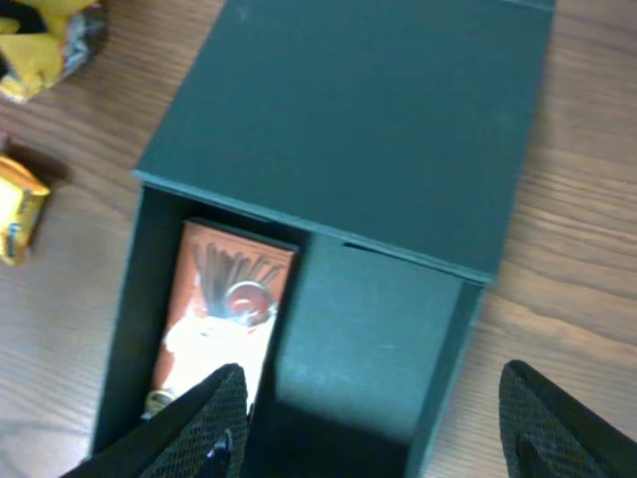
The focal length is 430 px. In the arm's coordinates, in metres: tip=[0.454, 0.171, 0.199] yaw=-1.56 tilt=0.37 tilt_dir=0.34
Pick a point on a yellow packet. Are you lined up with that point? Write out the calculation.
Yellow packet: pixel (4, 194)
Where the gripper would land: (405, 264)
Error right in the image ≈ -0.288 m
Error up in the image ≈ 0.047 m
Image right, in the arm's axes = (cos(yaw), sin(yaw)) = (cos(-1.56), sin(-1.56)) = (0.011, -1.000)
Image up, in the arm's axes = (-sin(yaw), cos(yaw)) = (1.000, 0.011)
Move = error right · image right + error up · image up = -0.288 · (0.011, -1.000) + 0.047 · (1.000, 0.011) = (0.044, 0.289) m
Goal = tip + move = (0.454, 0.171) + (0.044, 0.289) = (0.498, 0.460) m
Distance to move = √(0.044² + 0.289²) = 0.292 m
Lined up (within 0.02 m)? 0.292 ≥ 0.02, so no
